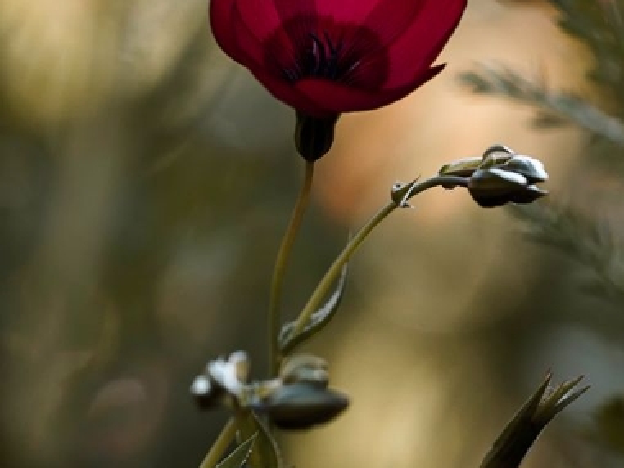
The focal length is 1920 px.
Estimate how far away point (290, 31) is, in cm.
24.1
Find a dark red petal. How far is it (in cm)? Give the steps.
Position in the image: (352, 95)
Edge pixels: (300, 103), (443, 69)
Apparent size = sqrt((443 - 300)**2 + (103 - 69)**2) = 147 px
Real size ~ 1.8 cm
Distance = focal length * real size / apparent size = 1920 * 1.8 / 147 = 23.5 cm
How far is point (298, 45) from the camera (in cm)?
24.4
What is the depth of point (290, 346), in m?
0.240
